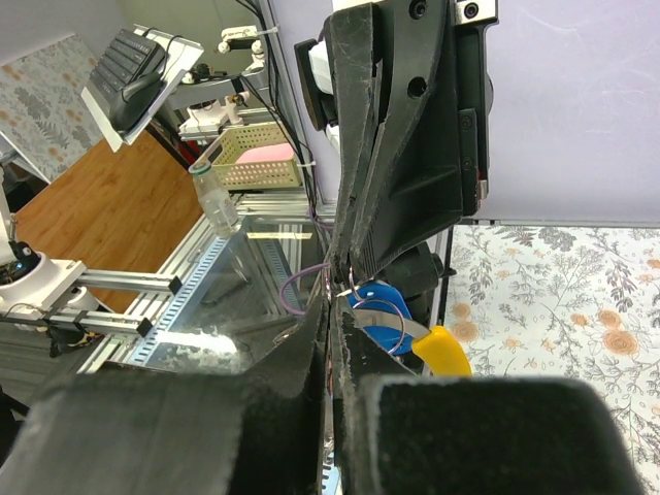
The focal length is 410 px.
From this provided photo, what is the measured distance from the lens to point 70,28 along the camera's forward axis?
6.668ft

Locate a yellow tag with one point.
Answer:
(443, 351)

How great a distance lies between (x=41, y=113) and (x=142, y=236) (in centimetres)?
70.6

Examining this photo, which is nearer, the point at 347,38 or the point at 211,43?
the point at 347,38

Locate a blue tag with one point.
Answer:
(376, 301)

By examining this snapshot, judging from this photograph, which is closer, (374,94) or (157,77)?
(374,94)

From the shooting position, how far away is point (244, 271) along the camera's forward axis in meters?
0.81

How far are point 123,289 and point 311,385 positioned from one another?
0.89 meters

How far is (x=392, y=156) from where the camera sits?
0.510 ft

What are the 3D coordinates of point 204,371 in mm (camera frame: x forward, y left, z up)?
(645, 207, -192)

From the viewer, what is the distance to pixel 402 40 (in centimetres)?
16.2

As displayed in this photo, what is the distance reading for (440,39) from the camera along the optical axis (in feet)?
0.52

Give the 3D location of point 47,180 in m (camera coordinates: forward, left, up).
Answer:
(1.831, 1.311, 0.327)

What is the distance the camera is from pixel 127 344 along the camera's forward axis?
28.29 inches

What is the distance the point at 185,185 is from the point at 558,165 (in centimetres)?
219.3

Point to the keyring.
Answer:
(403, 332)

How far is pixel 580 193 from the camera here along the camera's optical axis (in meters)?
0.74

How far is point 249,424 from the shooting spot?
3.2 cm

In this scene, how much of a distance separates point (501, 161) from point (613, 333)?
1.148ft

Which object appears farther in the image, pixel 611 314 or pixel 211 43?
pixel 211 43
